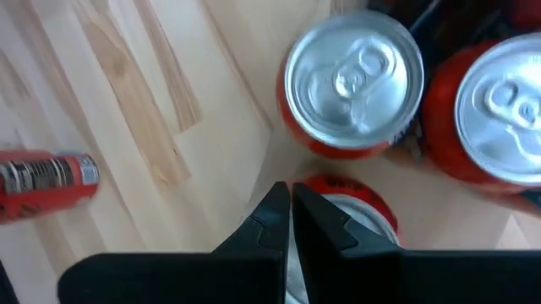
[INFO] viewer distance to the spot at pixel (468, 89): 10 cm
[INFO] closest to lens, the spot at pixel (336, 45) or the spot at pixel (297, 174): The spot at pixel (336, 45)
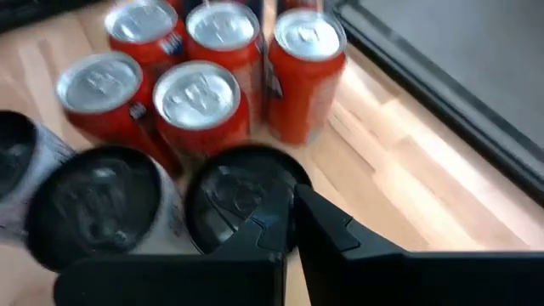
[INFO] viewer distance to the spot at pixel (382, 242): 6 cm
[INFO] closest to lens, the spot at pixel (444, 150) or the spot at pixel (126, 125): The spot at pixel (126, 125)
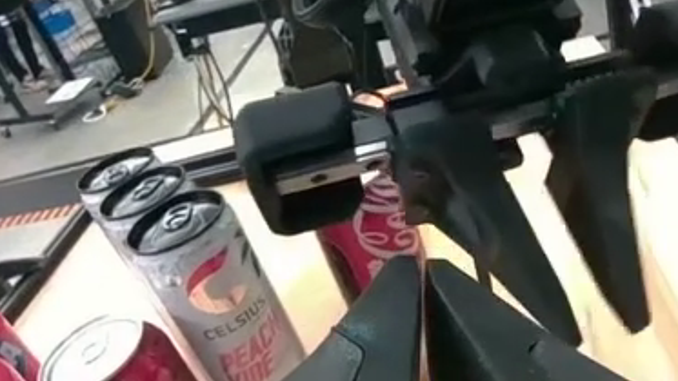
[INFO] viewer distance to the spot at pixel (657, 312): 41 cm
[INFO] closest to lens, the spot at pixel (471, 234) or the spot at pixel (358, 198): The spot at pixel (471, 234)
